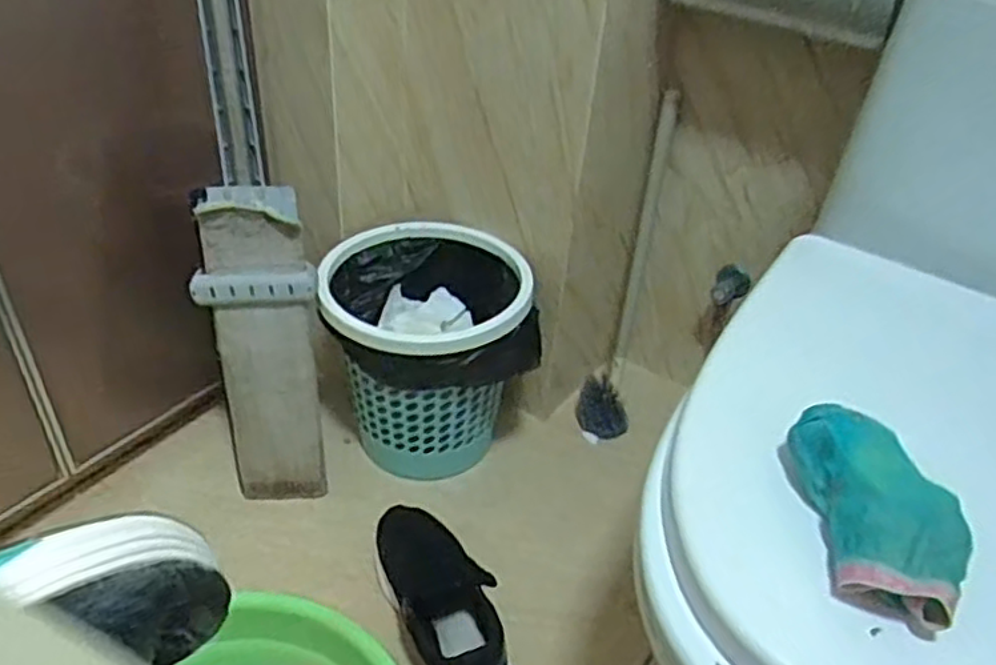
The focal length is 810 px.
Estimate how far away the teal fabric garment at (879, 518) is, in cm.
52.7
